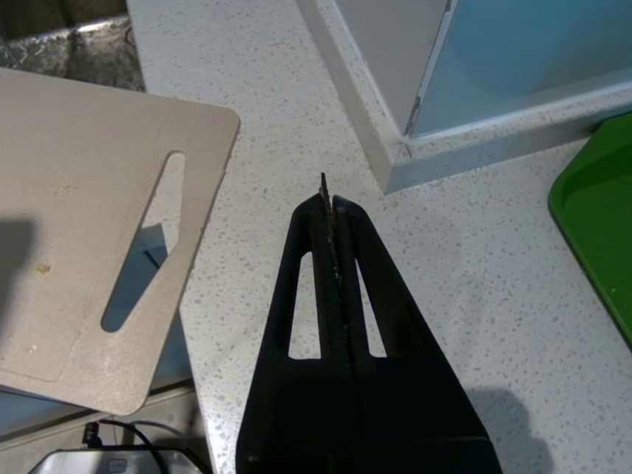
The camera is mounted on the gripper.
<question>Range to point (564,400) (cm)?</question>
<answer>32.2 centimeters</answer>
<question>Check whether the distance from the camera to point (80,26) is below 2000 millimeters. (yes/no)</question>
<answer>yes</answer>
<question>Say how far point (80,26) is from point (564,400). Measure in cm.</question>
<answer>77.7 centimeters</answer>
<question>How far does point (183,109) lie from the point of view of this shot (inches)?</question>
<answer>15.6 inches</answer>
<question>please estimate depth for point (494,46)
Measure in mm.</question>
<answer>290 millimeters</answer>
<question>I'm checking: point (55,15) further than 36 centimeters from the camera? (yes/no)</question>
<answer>yes</answer>
